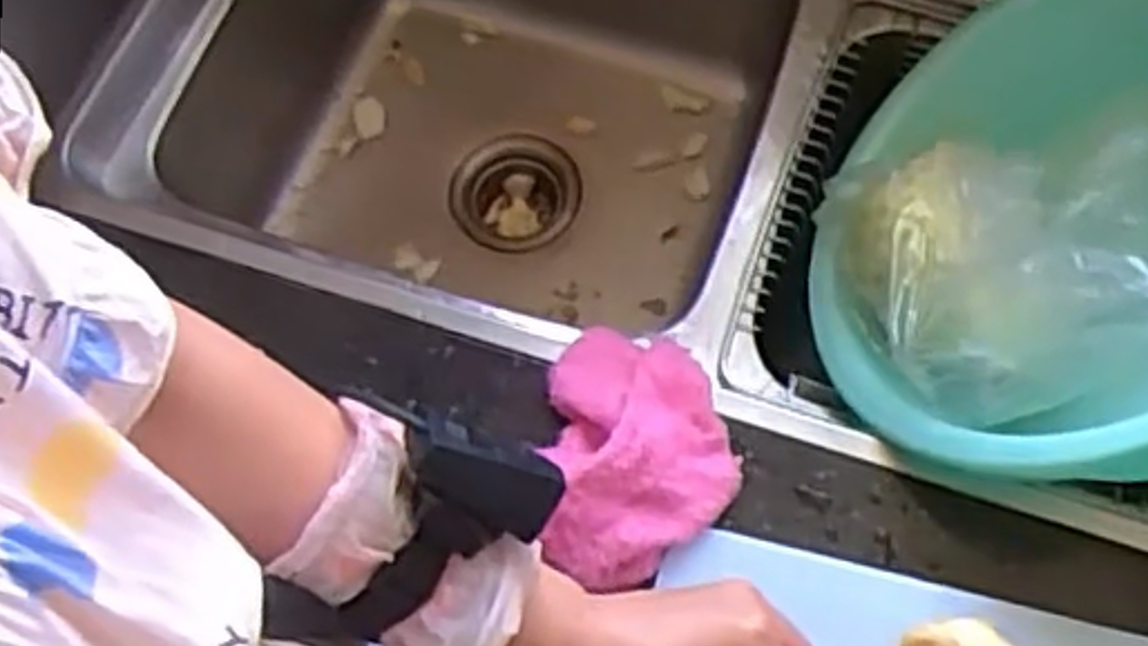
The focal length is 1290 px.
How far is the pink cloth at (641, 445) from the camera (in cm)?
71.1
